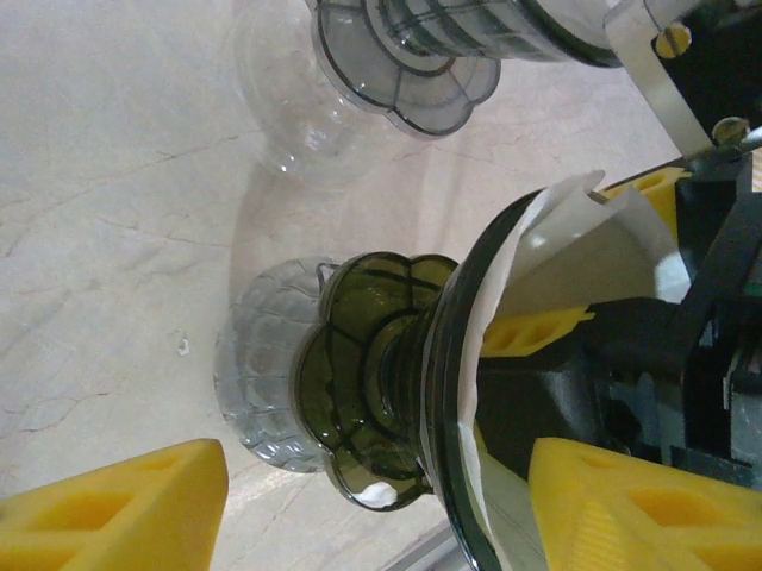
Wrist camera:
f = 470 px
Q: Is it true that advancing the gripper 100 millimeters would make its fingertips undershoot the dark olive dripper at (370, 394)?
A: No.
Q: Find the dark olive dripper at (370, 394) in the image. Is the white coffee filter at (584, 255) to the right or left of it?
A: Right.
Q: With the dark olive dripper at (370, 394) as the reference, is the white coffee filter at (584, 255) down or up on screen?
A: Up.
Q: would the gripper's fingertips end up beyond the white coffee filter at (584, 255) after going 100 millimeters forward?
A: Yes.
